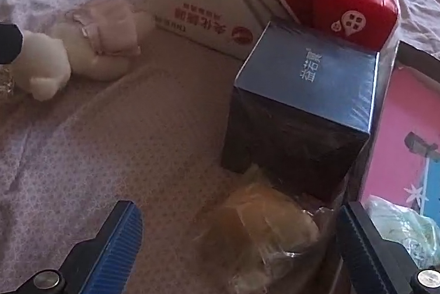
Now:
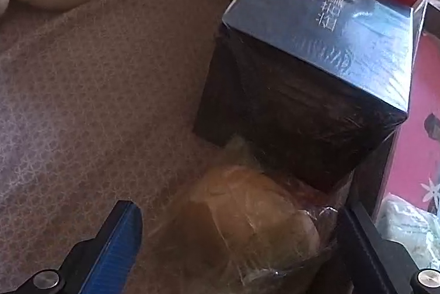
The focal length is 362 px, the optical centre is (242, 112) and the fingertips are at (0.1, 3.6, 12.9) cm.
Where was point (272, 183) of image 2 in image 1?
[280, 194]
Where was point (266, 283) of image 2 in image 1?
[282, 262]
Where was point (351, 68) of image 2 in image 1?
[329, 107]
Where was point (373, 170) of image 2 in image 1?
[355, 180]
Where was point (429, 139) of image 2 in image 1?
[409, 153]
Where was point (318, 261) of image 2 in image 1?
[319, 249]
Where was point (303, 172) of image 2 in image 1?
[305, 186]
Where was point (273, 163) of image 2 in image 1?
[281, 181]
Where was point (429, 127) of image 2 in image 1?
[409, 143]
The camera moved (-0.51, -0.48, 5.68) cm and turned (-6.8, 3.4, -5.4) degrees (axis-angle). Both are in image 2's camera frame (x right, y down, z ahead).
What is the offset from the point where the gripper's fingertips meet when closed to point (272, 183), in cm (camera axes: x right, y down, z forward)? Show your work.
Same point in image 1: (280, 194)
Lens distortion: small
With the camera's turn undone = (280, 194) rotated by (6.8, -3.4, 5.4) degrees = (252, 152)
Shift in y = 152 - 183 = -31 px
Pixels from centre = 152 - 112 = 40 px
Depth = (focal length × move down - pixels from centre × move ahead) / shift = (362 × (-0.48) - 40 × 5.68) / (-31) = (-173.76 - 227.2) / (-31) = -400.96 / (-31) = 12.9 cm
Right of the camera = (x - centre x) × depth / focal length = (272 - 242) × 12.9 / 362 = 1.1 cm
Down from the camera = (y - centre y) × depth / focal length = (183 - 112) × 12.9 / 362 = 2.5 cm
Offset = (right, down, depth) - fingertips = (1.1, 2.5, 12.9) - (0.1, 3.6, 12.9) = (1.0, -1.1, 0.0) cm
Would the fingertips close on that exact spot? maybe
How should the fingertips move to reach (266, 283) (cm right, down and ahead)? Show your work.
Same point in image 1: (282, 262)
Lens distortion: significant, but it mostly cancels in the depth
With the camera's turn undone = (282, 262) rotated by (6.8, -3.4, 5.4) degrees = (248, 215)
Shift in y = 215 - 283 = -68 px
Pixels from centre = 215 - 112 = 103 px
Depth = (focal length × move down - pixels from centre × move ahead) / shift = (362 × (-0.48) - 103 × 5.68) / (-68) = (-173.76 - 585.04) / (-68) = -758.8 / (-68) = 11.2 cm
Right of the camera ≈ 0.8 cm
Down from the camera ≈ 5.7 cm
Offset = (right, down, depth) - fingertips = (0.8, 5.7, 11.2) - (0.1, 3.6, 12.9) = (0.7, 2.1, -1.7) cm
Would the fingertips close on that exact spot? maybe
